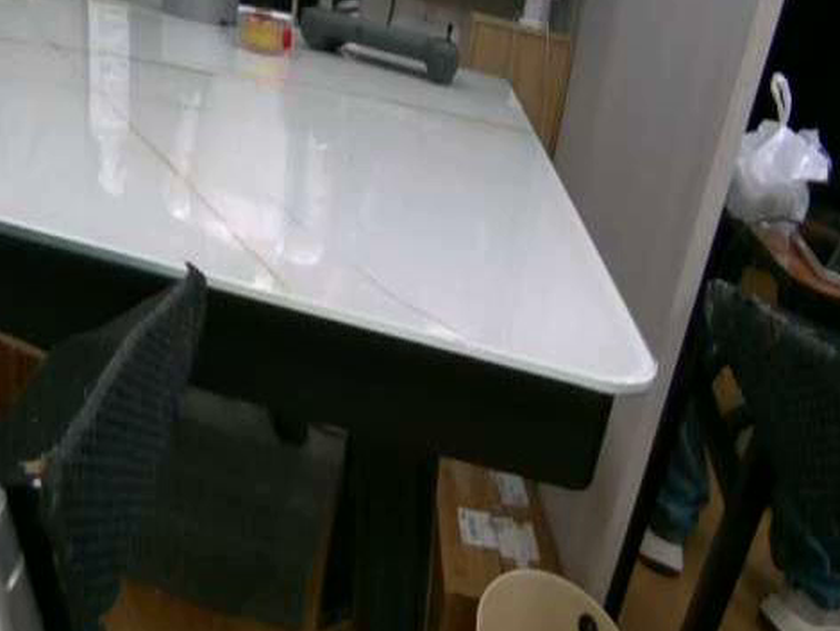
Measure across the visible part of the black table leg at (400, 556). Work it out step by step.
True size: about 4.4 cm
Opposite edges: (354, 556), (429, 556)
Apparent size = 429 - 354 = 75 px
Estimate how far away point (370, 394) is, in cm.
23.1
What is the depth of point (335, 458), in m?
1.250
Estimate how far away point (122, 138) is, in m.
0.329
